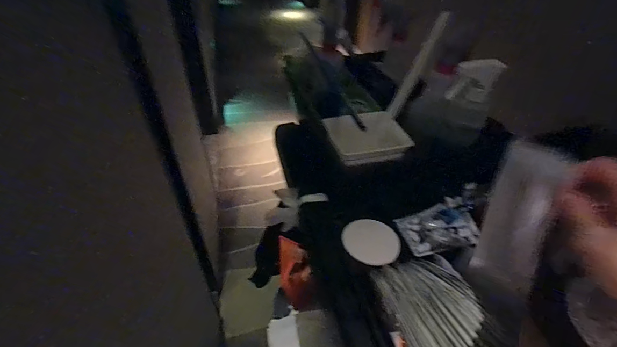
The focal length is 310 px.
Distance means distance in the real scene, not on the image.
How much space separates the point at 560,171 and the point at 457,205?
0.827 ft

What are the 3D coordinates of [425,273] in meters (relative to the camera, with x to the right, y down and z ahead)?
(0.146, 0.124, 0.388)

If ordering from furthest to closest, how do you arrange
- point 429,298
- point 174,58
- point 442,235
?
1. point 174,58
2. point 442,235
3. point 429,298

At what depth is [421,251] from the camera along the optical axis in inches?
18.07

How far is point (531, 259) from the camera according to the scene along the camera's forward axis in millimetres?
303

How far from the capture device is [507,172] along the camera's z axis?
0.318 metres

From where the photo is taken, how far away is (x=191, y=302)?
24.48 inches

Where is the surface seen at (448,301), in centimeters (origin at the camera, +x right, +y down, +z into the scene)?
(16.3, 14.9, 36.2)

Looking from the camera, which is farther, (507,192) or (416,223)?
(416,223)

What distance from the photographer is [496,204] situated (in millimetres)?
329

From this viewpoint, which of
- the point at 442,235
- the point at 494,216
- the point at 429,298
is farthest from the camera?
the point at 442,235

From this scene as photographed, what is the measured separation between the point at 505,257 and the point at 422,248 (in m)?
0.149

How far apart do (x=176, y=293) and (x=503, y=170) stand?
1.899 ft

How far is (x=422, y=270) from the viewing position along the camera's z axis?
391 mm

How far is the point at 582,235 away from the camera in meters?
0.242

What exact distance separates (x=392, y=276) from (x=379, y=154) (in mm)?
182

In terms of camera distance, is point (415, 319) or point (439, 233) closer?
point (415, 319)

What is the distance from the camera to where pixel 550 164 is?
287 mm

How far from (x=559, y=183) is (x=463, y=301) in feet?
0.549

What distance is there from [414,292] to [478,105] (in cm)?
32.3

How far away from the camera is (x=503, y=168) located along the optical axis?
322mm

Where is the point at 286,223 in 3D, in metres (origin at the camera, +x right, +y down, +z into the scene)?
(-0.040, 0.091, 0.565)

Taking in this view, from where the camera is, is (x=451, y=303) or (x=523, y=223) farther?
(x=451, y=303)
